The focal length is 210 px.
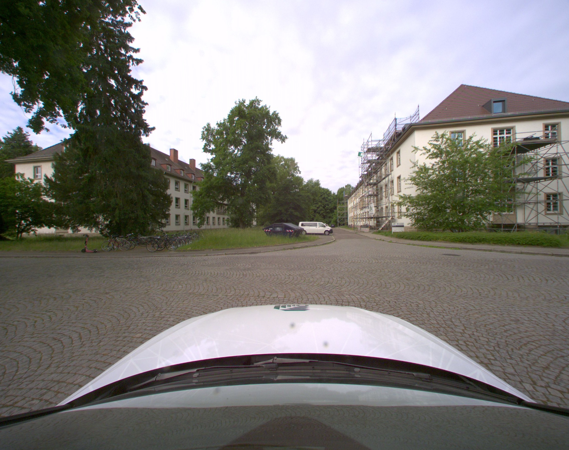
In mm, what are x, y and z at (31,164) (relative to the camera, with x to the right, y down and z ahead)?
(-39028, -8853, 32304)

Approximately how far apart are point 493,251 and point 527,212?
17.2m

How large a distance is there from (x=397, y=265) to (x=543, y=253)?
31.5 feet

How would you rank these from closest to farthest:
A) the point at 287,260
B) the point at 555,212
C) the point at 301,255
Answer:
the point at 287,260, the point at 301,255, the point at 555,212

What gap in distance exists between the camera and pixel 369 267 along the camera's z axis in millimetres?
7214

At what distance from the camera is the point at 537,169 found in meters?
21.5

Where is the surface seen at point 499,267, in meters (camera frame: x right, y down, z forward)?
(6.85, 1.40, 6.93)

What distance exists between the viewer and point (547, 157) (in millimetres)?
21369

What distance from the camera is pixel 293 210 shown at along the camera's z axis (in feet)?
159

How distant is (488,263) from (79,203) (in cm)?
2722

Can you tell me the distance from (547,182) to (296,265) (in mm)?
29705

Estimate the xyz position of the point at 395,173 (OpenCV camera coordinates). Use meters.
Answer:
(15.30, -7.04, 30.59)

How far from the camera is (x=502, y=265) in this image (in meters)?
7.15

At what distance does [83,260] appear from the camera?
10815mm

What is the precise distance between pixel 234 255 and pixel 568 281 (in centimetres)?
1179

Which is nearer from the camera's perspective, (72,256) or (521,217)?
(72,256)

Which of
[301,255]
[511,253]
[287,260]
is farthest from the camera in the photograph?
[511,253]

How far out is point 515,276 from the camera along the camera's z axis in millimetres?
5714

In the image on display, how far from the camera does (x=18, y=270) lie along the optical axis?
842cm

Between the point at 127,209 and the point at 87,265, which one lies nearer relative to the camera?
the point at 87,265

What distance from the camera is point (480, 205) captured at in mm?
15405

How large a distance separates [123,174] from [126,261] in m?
13.2

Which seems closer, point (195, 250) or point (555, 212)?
point (195, 250)
